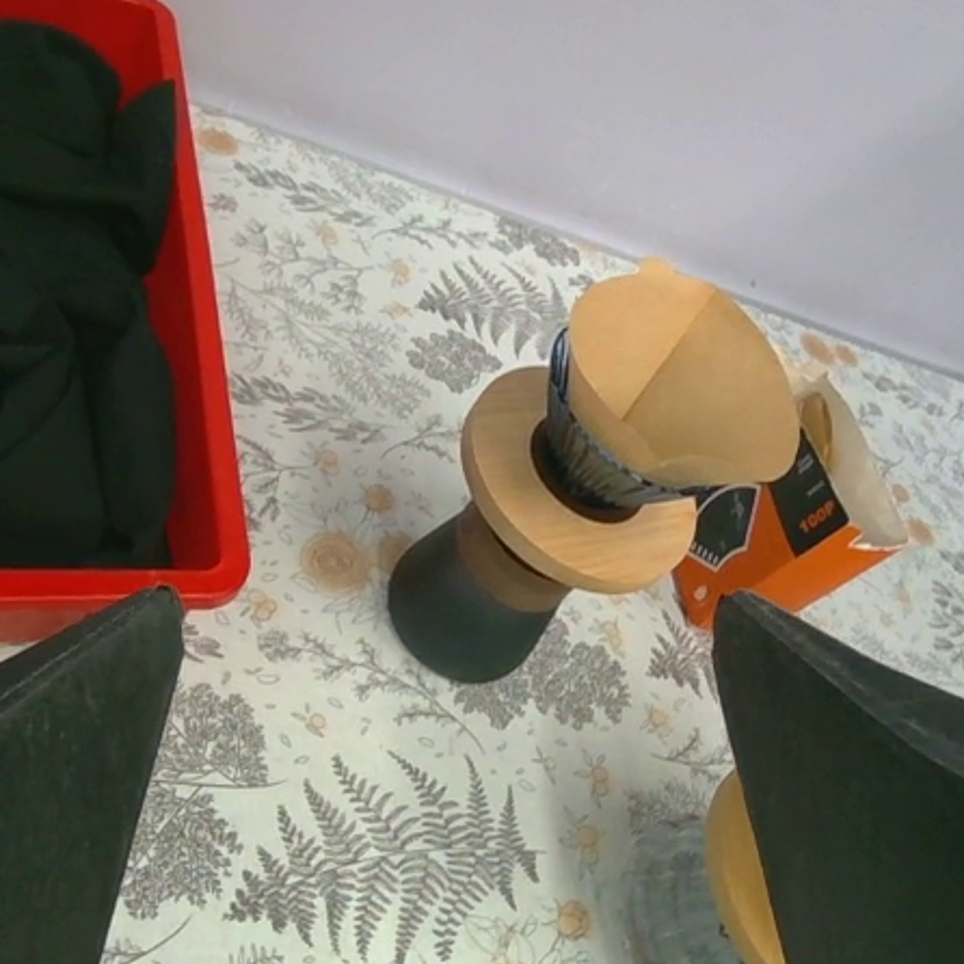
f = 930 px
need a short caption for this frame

Wrist view of a pour-over coffee stand on a botanical-print tablecloth, next to a red bin of dark fabric.

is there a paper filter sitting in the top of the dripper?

Yes, a brown paper filter is sitting in it.

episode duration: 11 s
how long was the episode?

The episode was 11 s long.

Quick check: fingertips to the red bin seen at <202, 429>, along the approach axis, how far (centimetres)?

21.9

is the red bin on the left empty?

No, there's dark cloth in it.

